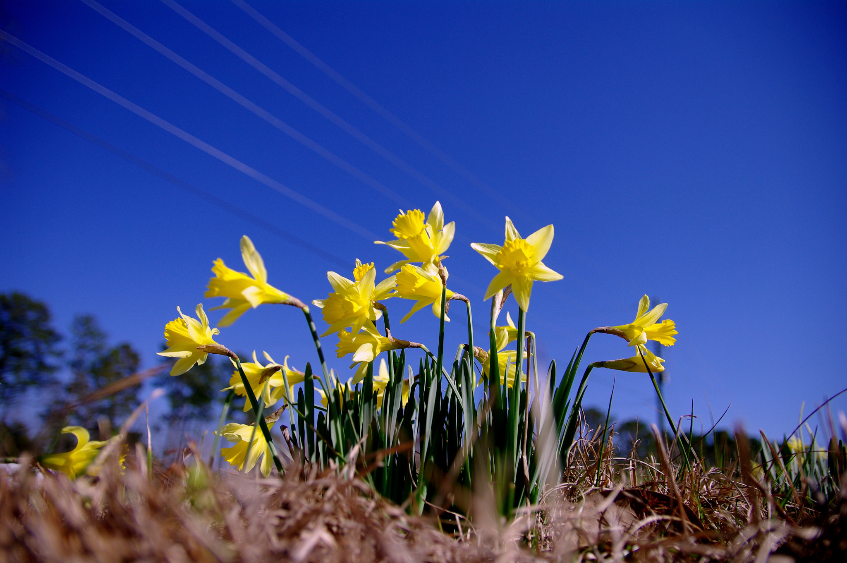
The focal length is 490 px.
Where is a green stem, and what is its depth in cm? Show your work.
Pixel: (326, 374)
Edge pixels: (306, 305), (340, 437)
Size in the image = sqrt((340 - 306)^2 + (437 - 305)^2) = 136 px
Real size: about 9.1 cm
Distance from the camera = focal length * real size / size in the image = 490 * 9.1 / 136 = 32.8 cm
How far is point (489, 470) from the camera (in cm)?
33.7
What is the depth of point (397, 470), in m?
0.350
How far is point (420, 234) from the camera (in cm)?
38.1
